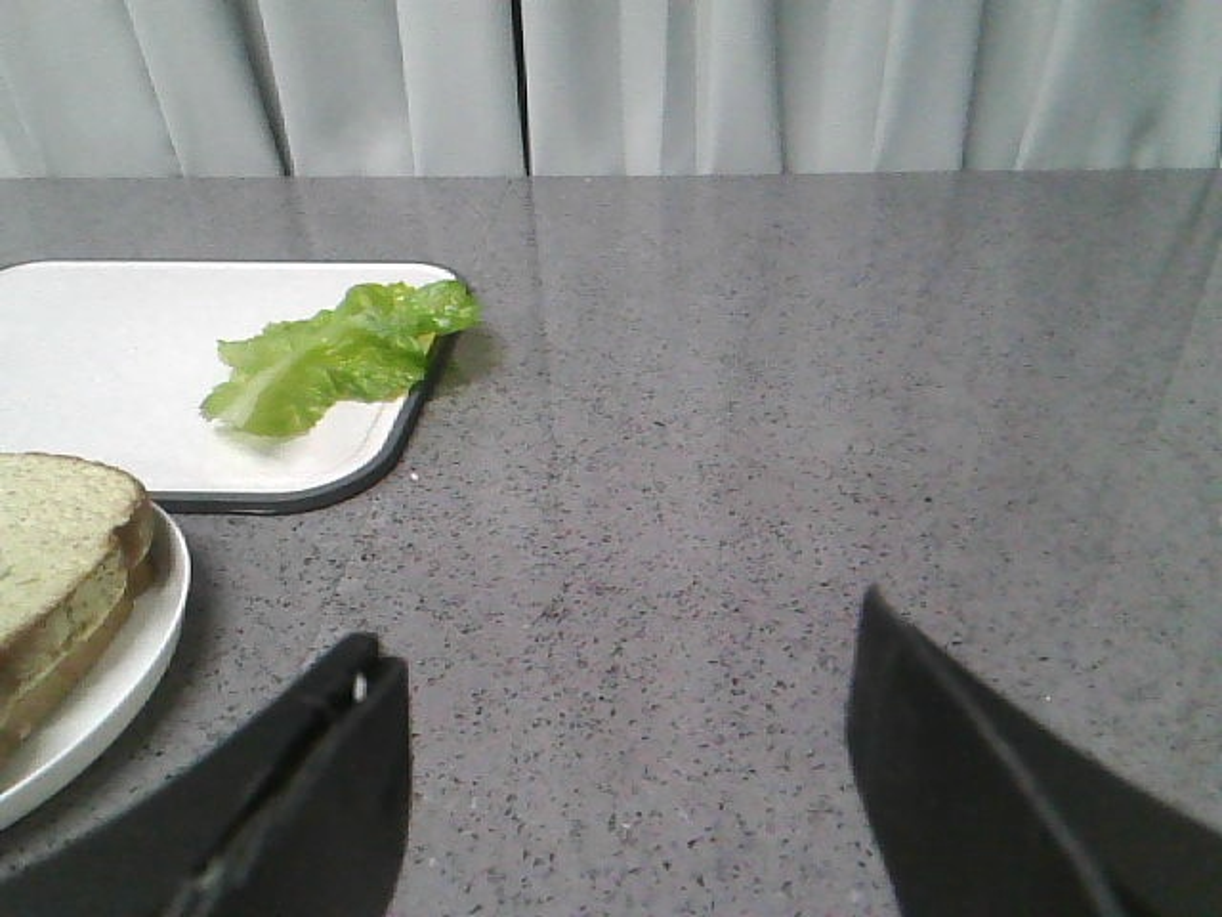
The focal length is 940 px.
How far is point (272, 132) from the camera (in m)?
0.76
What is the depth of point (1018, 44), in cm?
68.9
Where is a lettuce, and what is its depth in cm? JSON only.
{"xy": [338, 352], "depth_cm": 47.7}
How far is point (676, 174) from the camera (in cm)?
75.2
